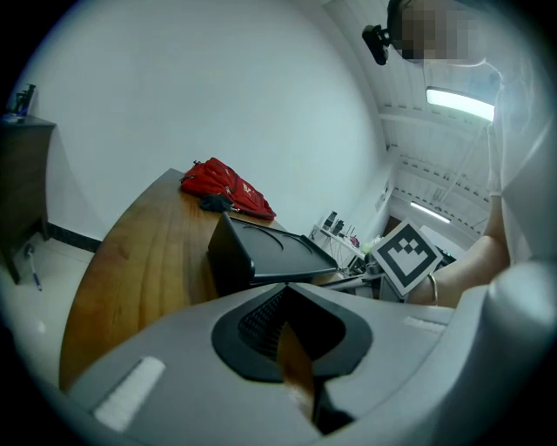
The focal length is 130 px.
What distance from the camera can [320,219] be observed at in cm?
164.5

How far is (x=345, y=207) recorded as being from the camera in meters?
1.924

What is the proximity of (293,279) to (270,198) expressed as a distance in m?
0.940

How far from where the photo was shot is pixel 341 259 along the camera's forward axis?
7.538 ft

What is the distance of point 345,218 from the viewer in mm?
2067

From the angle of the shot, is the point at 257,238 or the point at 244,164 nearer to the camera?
the point at 257,238

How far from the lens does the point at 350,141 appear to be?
1.289 meters

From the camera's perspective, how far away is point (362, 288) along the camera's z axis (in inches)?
5.69

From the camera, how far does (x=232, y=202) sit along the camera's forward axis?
48.7 cm

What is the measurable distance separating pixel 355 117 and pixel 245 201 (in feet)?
5.320

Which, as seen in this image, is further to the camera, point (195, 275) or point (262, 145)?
point (262, 145)

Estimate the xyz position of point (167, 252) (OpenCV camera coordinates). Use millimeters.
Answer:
(-178, 46, 166)

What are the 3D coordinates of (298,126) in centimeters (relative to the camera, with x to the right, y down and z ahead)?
(14.1, -74.6, 88.5)

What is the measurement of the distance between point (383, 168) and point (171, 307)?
10.203 ft

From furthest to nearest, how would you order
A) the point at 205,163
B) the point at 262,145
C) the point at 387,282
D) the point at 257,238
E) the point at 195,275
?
the point at 262,145, the point at 205,163, the point at 257,238, the point at 195,275, the point at 387,282

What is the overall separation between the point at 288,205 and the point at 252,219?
2.312ft

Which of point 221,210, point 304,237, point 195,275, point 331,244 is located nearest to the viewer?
point 195,275

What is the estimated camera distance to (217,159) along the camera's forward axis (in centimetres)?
59.9

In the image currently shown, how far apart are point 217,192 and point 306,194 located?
0.973m

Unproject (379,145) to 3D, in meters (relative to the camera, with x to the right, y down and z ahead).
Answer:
(1.675, -1.327, 1.743)

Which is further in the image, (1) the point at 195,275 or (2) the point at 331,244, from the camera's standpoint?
(2) the point at 331,244

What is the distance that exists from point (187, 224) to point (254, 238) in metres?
0.181

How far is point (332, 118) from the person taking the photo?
100.3cm
